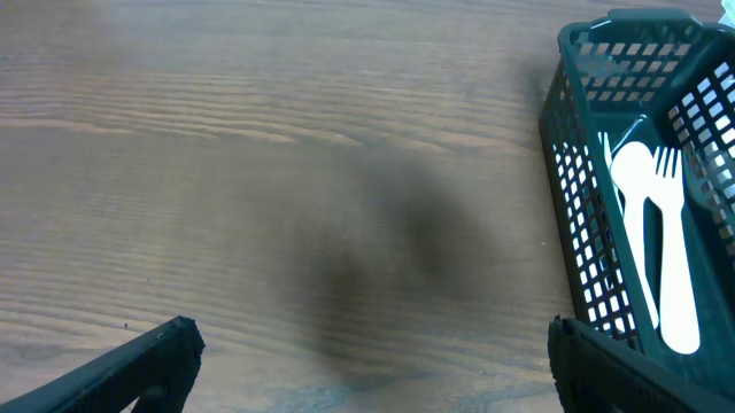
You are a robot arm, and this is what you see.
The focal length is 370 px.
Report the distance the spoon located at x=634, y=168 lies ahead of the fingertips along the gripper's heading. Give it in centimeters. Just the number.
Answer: 22.0
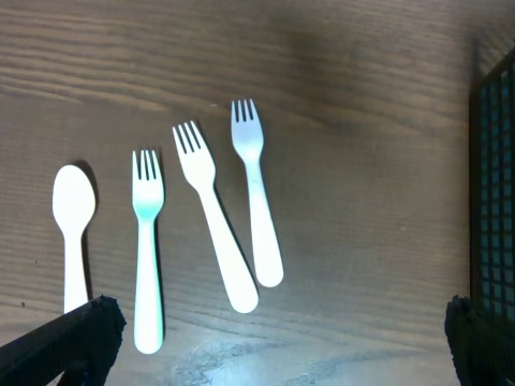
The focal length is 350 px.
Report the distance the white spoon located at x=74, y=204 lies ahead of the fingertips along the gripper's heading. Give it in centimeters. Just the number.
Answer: 17.8
